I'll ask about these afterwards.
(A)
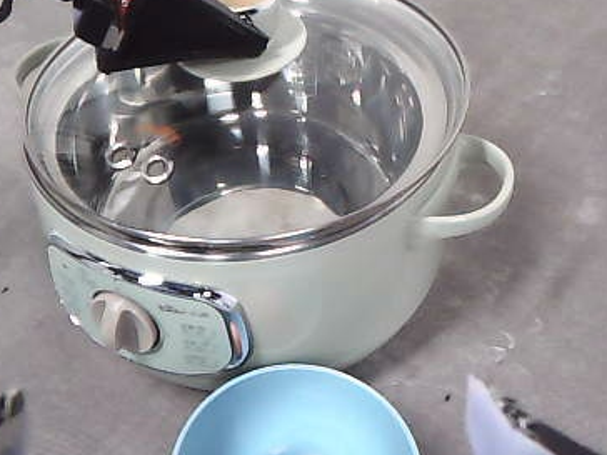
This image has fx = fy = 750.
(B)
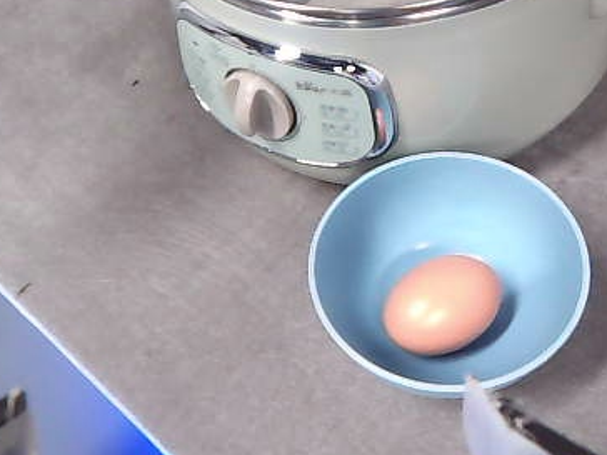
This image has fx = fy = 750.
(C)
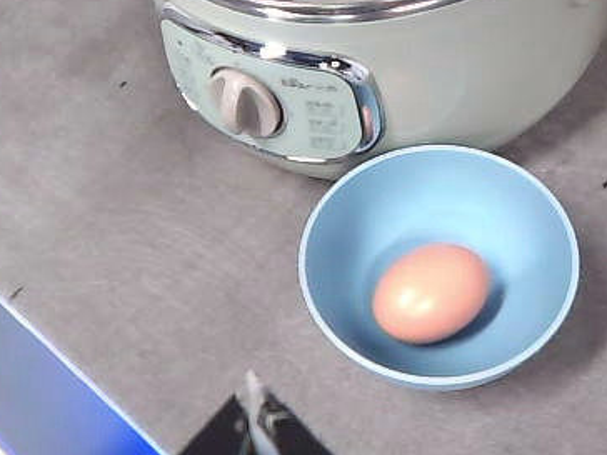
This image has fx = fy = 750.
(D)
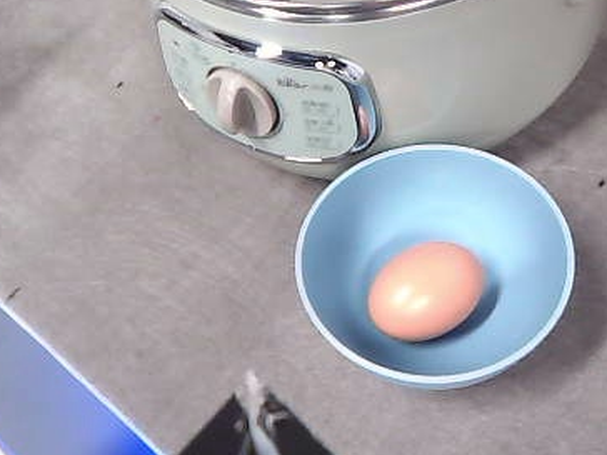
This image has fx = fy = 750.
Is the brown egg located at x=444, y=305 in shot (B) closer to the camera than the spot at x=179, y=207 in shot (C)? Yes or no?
yes
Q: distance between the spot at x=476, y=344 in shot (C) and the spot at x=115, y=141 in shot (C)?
25.2 cm
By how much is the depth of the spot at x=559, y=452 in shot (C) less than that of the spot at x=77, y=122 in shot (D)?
14.0 cm
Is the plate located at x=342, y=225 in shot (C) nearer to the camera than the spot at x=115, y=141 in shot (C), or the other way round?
the plate located at x=342, y=225 in shot (C)
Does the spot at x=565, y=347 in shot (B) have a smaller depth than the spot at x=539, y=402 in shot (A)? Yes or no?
yes
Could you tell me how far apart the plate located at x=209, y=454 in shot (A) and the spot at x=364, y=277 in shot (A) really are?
12.0 cm
